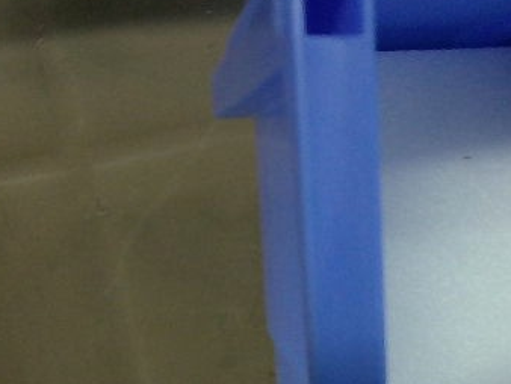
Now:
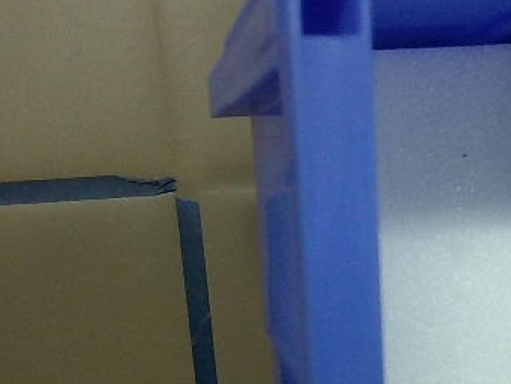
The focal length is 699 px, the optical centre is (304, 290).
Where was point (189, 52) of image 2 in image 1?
out of view
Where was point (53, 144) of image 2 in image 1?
out of view
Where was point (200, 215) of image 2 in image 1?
out of view
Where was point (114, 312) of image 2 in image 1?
out of view
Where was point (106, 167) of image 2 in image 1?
out of view
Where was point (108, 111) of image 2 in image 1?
out of view
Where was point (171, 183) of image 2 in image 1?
out of view
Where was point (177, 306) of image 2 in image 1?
out of view
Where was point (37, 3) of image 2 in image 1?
out of view
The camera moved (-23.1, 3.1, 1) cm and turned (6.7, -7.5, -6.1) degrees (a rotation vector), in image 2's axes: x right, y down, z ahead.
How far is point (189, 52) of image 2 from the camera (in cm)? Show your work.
In image 1: out of view, so can't triangulate
Depth ≈ 29.8 cm
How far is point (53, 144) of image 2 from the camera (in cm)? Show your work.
In image 1: out of view, so can't triangulate
Depth ≈ 30.2 cm
